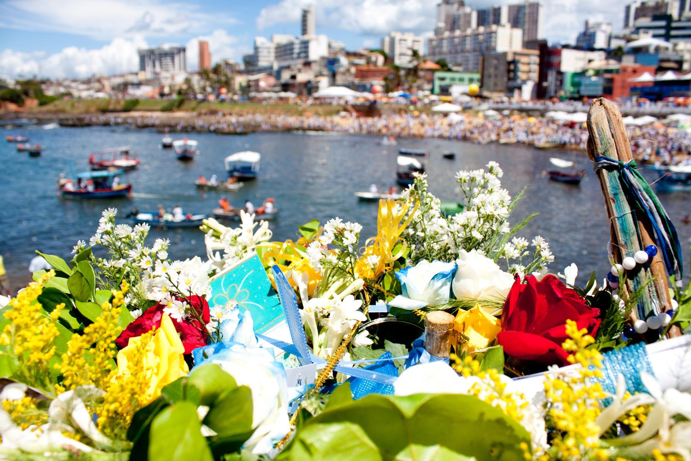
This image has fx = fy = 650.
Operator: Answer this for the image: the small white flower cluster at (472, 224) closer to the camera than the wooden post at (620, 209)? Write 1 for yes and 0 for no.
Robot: 0
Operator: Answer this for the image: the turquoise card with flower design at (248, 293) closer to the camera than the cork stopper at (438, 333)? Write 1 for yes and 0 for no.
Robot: 0
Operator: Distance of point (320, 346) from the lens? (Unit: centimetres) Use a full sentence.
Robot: From the viewpoint of this photo, point (320, 346) is 66.1 centimetres away.
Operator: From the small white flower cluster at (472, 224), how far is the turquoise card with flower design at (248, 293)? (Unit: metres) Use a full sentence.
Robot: Going straight from the small white flower cluster at (472, 224) to the turquoise card with flower design at (248, 293) covers 0.269 metres.
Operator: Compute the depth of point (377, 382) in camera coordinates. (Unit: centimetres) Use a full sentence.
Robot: The camera is separated from point (377, 382) by 58.3 centimetres.
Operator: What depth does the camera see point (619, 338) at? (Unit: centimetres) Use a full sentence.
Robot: Along the camera's viewing axis, point (619, 338) is 59.9 centimetres out.
